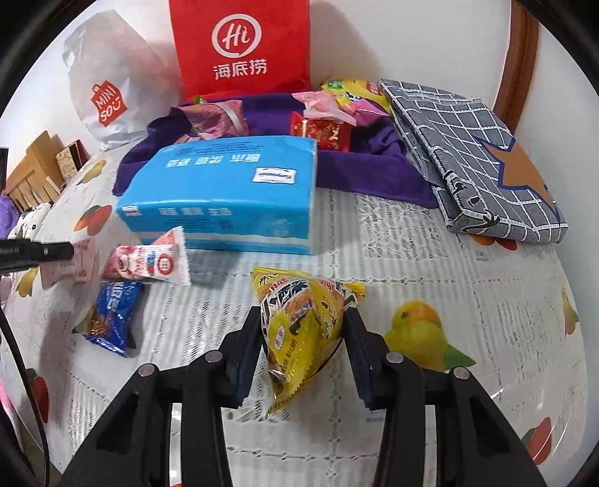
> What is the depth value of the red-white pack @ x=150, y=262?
13.6 cm
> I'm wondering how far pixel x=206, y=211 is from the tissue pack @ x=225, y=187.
1.9 cm
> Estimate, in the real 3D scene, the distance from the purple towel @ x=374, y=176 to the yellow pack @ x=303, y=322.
16.4 cm
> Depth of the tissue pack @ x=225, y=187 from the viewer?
13.3 cm
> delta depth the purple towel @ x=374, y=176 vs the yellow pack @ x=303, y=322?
11.3 cm
